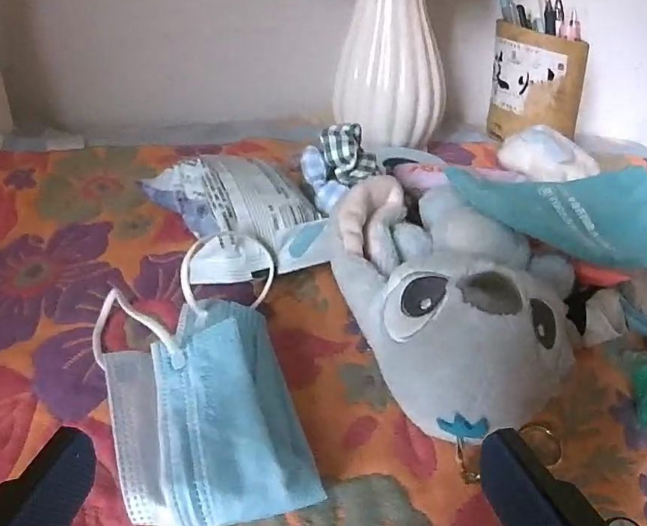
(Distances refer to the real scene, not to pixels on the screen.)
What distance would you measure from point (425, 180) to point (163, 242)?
0.510 feet

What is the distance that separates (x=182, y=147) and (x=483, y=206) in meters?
0.26

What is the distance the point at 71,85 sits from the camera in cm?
39.0

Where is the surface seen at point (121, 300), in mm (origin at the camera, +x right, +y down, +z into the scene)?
(-97, 17, 205)

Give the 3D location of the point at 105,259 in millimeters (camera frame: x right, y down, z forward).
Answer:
(-125, -4, 243)

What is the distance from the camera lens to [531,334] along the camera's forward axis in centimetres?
14.0

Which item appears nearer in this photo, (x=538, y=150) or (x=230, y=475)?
(x=230, y=475)

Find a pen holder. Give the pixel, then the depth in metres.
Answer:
(536, 84), 0.373 metres

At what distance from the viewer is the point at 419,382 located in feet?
0.47

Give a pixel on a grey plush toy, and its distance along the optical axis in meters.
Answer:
(461, 338), 0.138 meters

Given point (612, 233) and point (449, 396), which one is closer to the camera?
point (449, 396)

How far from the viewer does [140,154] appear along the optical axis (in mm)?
354

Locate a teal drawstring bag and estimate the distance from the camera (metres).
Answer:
(574,218), 0.199 metres

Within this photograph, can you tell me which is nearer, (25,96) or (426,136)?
(426,136)

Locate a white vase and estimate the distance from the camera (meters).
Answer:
[390, 46], 0.302 meters

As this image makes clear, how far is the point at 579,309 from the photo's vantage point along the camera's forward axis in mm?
192

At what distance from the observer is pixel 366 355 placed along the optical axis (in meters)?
0.20

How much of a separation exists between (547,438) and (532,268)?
70 mm

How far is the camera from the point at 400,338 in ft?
0.49

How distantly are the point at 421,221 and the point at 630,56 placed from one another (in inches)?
18.39

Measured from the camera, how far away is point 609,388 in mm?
181
